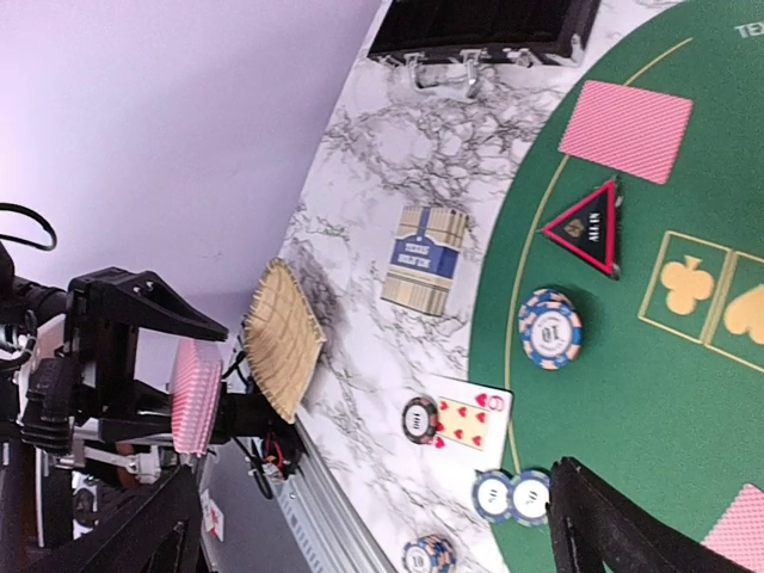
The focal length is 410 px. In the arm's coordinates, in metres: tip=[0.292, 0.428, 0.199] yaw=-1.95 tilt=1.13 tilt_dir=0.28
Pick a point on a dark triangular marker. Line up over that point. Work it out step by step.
Dark triangular marker: pixel (585, 229)
Going straight down, the gripper lands at: (622, 433)
Offset right in the picture ≈ 0.000 m
Offset up in the picture ≈ 0.128 m
Picture right, in the arm's axes = (cos(yaw), sin(yaw)) = (cos(-1.95), sin(-1.95)) = (-0.370, -0.929)
Picture up, in the arm's axes = (-sin(yaw), cos(yaw)) = (0.929, -0.370)
Move = offset right × picture right + offset up × picture up = 0.000 × (-0.370, -0.929) + 0.128 × (0.929, -0.370) = (0.119, -0.047) m
New position = tip + move = (0.292, 0.428) + (0.119, -0.047) = (0.411, 0.381) m
Distance to move = √(0.119² + (-0.047)²) = 0.128 m
Lined up already (within 0.02 m)? 0.128 ≥ 0.02, so no
